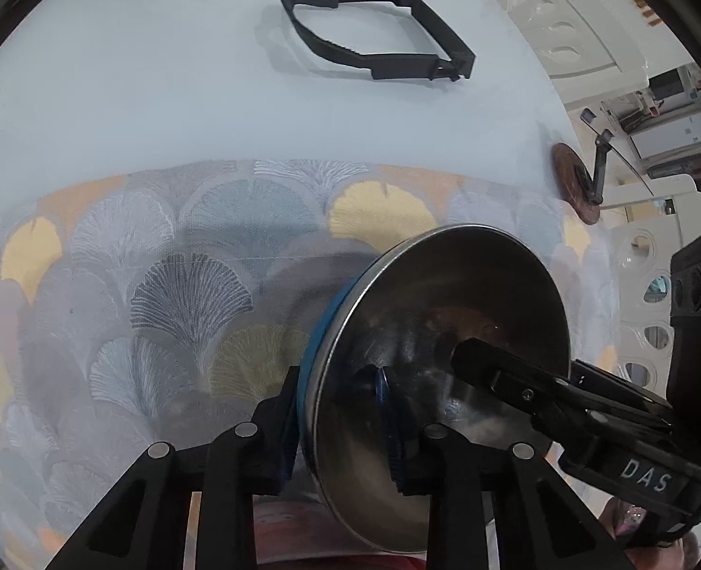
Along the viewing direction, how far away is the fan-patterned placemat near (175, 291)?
Maybe 11.0 cm.
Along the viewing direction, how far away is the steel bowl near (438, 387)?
Maybe 14.2 cm.
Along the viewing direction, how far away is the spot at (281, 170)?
Maybe 12.8 cm.
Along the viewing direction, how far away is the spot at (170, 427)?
Maybe 10.4 cm.
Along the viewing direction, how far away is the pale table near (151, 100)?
Maybe 11.5 cm.
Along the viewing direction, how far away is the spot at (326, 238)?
Maybe 13.1 cm.
